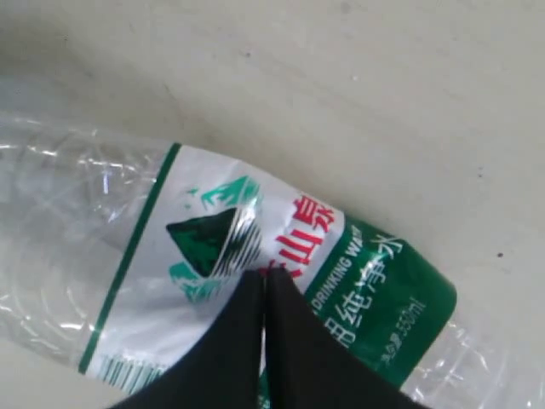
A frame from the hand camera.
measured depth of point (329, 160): 12.9 cm
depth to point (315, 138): 12.8 cm
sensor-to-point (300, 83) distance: 12.3 cm
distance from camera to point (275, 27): 11.9 cm
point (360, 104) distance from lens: 12.2 cm
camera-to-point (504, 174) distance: 12.3 cm
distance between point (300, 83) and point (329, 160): 2.5 cm
